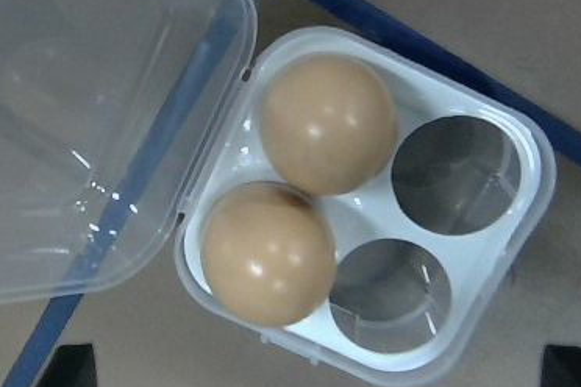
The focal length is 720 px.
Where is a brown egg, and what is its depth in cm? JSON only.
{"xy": [266, 245], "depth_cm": 21.5}
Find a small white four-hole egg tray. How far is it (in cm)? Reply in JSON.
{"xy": [367, 214], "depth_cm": 23.8}
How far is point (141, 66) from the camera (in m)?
0.258
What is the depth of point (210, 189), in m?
0.238
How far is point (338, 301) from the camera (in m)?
0.258
